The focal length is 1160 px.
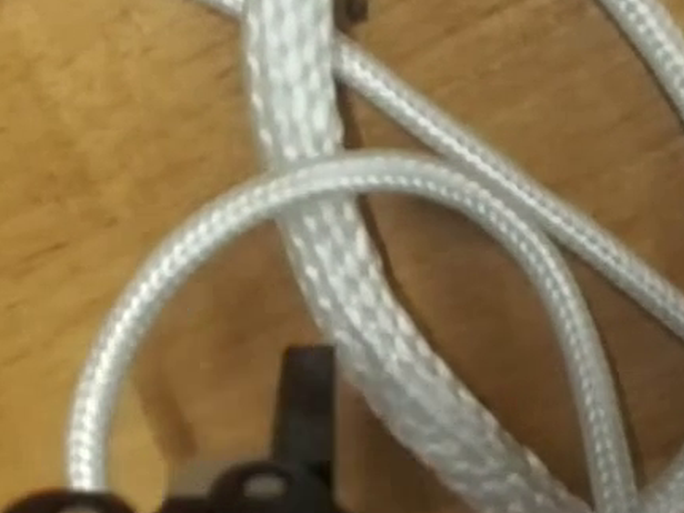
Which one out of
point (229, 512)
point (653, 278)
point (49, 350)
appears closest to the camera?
point (229, 512)

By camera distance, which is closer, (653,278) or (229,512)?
(229,512)

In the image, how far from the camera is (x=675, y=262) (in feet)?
0.59

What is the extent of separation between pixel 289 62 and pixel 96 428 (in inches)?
2.60

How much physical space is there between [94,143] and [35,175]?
0.01 metres

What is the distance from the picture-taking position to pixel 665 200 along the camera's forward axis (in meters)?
0.18

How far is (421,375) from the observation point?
18.6 centimetres

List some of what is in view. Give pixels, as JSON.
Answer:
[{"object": "thick braided white rope", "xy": [342, 291]}]

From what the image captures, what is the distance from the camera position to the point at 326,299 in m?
0.18

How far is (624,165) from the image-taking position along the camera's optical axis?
179 mm

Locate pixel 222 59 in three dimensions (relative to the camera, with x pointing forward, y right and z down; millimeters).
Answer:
(188, -19, -32)

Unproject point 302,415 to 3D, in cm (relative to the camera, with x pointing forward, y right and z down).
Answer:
(14.1, -0.5, 1.9)

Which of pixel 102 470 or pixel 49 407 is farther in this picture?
pixel 49 407

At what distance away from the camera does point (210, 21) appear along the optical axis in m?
0.19

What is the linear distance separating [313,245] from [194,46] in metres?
0.04

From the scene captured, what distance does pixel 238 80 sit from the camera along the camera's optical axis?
0.19 meters

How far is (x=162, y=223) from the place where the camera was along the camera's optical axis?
0.20 metres
